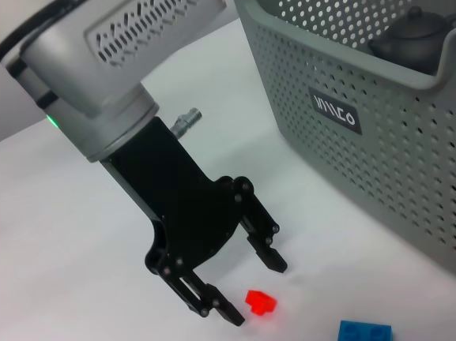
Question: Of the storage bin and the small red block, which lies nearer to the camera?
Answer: the storage bin

